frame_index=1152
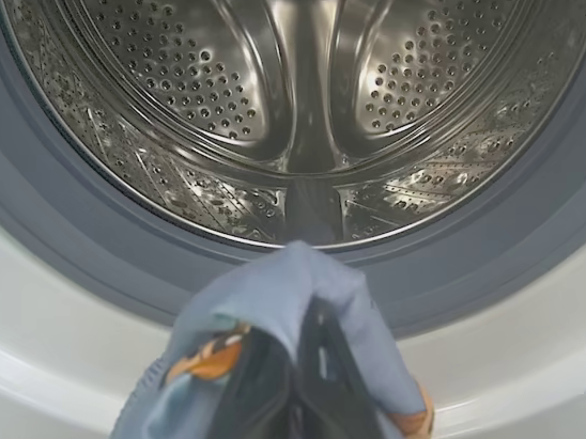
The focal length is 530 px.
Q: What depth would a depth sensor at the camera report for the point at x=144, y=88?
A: 589 millimetres.
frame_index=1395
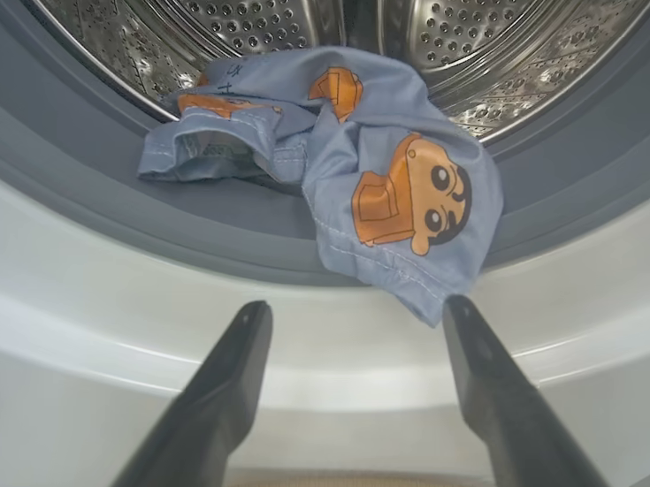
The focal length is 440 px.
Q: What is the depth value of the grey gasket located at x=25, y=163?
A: 167 millimetres.
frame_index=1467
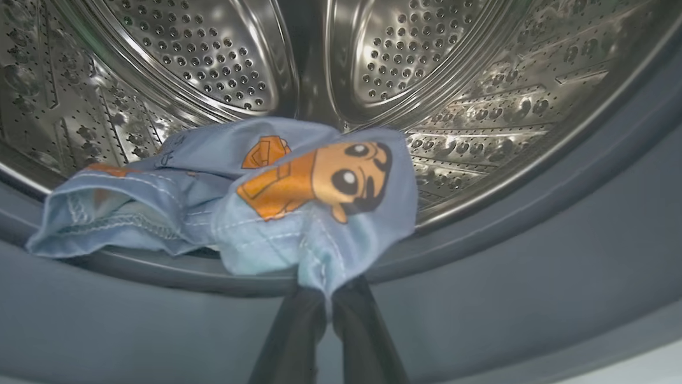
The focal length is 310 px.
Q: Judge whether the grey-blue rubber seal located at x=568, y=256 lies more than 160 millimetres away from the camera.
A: No.
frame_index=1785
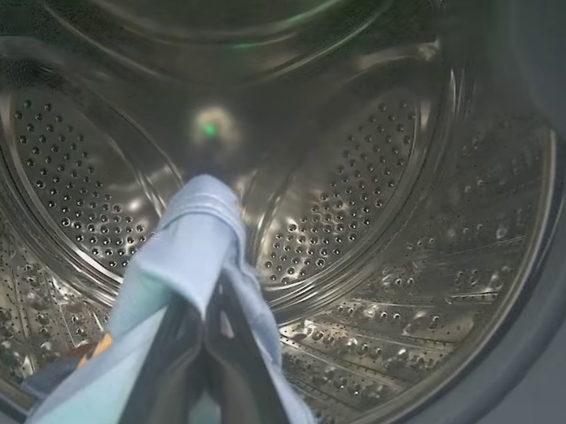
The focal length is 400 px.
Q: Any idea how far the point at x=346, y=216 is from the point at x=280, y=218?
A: 75 millimetres.
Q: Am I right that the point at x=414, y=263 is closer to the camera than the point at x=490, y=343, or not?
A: No.
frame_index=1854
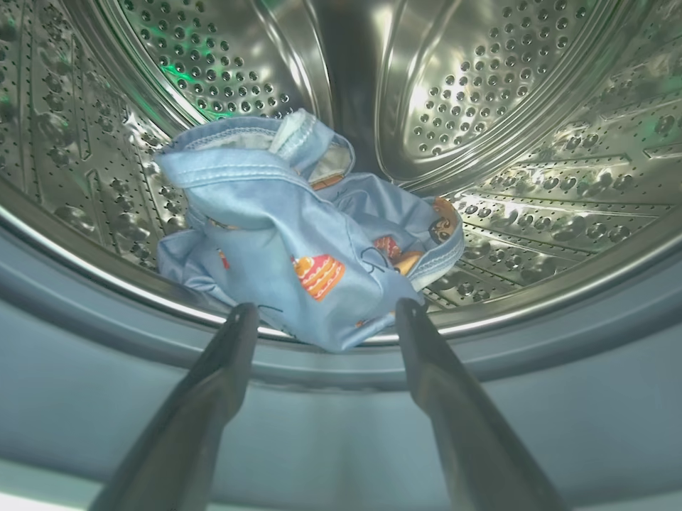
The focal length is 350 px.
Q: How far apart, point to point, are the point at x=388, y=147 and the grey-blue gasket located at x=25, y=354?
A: 370 millimetres.
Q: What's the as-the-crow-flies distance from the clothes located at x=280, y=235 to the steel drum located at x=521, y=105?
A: 349 millimetres.
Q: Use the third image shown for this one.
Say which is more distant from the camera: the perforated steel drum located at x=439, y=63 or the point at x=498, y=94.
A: The perforated steel drum located at x=439, y=63.
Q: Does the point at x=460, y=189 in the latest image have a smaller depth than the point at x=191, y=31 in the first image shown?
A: Yes.
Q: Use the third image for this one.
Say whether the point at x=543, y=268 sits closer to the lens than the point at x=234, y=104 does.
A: Yes.
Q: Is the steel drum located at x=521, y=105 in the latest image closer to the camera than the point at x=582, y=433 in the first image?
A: No.
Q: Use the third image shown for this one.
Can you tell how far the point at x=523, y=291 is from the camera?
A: 126 millimetres.
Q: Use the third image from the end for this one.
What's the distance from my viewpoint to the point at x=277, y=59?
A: 383 millimetres.
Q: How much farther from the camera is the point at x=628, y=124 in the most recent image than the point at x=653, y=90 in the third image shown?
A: 161 millimetres.
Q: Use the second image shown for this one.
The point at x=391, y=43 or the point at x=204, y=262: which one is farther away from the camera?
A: The point at x=391, y=43.
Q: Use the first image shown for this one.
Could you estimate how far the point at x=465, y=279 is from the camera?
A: 275 millimetres.
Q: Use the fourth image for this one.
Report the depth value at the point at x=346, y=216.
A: 478 millimetres.
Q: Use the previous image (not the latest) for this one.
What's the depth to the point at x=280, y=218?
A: 486 millimetres.
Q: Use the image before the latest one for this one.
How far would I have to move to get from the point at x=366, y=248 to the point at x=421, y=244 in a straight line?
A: 68 millimetres.
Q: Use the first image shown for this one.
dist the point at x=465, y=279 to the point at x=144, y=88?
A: 441 millimetres.
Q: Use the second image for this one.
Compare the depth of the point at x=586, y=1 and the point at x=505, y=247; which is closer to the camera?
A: The point at x=505, y=247.
